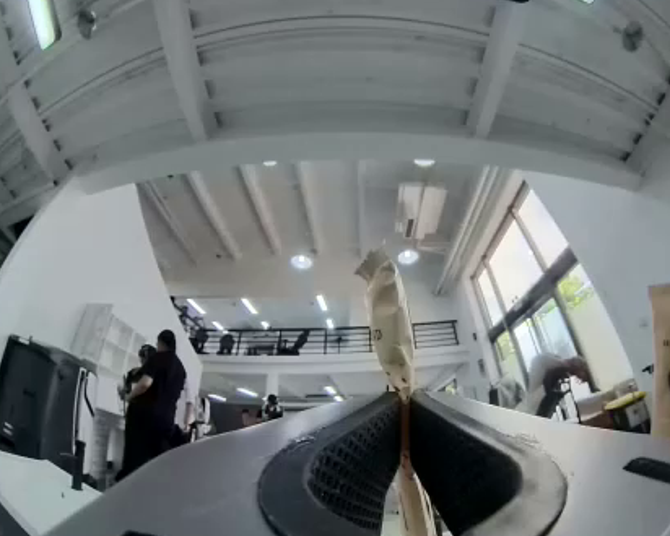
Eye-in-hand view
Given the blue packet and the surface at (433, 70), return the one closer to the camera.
Can't see any blue packet

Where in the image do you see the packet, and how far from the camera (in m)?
(392, 330), 0.10 m

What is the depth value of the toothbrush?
Not found

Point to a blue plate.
Can't see any blue plate

